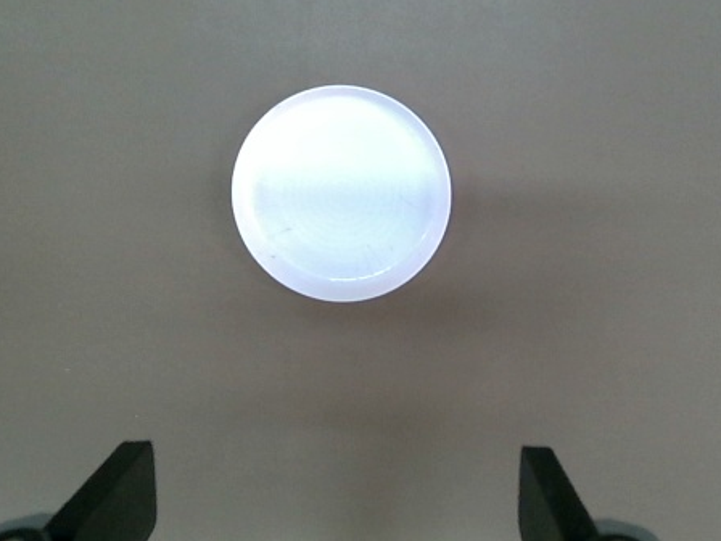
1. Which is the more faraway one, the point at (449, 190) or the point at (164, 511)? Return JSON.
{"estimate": "point at (164, 511)"}
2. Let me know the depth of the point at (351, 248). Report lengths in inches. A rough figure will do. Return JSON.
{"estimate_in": 22}
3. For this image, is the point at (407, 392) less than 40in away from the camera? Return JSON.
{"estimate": true}
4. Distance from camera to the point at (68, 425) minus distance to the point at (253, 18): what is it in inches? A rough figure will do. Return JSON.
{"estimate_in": 5}
